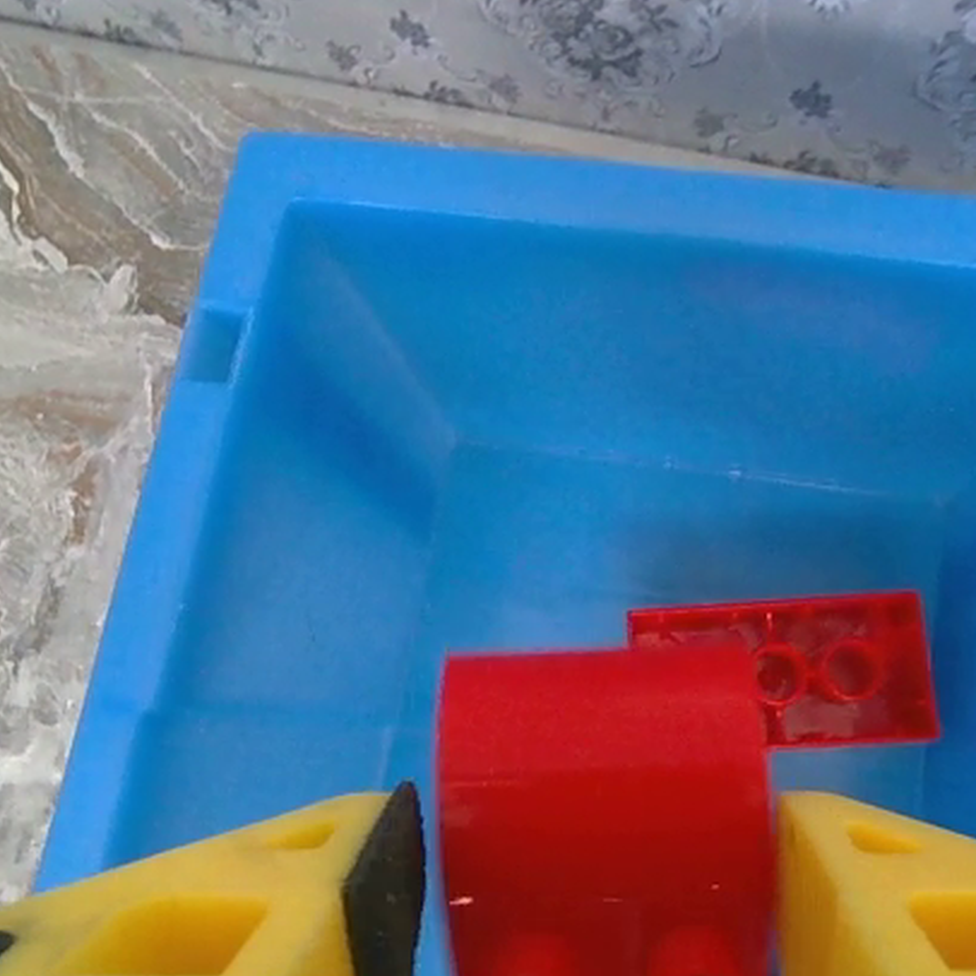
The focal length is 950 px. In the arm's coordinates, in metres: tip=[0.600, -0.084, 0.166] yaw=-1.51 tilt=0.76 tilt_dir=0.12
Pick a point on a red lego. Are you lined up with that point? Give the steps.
Red lego: pixel (844, 679)
Where the gripper would land if it went straight down: (589, 844)
Error right in the picture ≈ 0.049 m
Error up in the picture ≈ 0.028 m
Picture right, in the arm's axes = (cos(yaw), sin(yaw)) = (cos(-1.51), sin(-1.51)) = (0.061, -0.998)
Picture up, in the arm's axes = (-sin(yaw), cos(yaw)) = (0.998, 0.061)
Move = error right · picture right + error up · picture up = 0.049 · (0.061, -0.998) + 0.028 · (0.998, 0.061) = (0.031, -0.047) m
Goal = tip + move = (0.600, -0.084) + (0.031, -0.047) = (0.631, -0.131) m
Length of the move = √(0.031² + (-0.047)²) = 0.056 m
Lined up (within 0.02 m)? 0.056 ≥ 0.02, so no
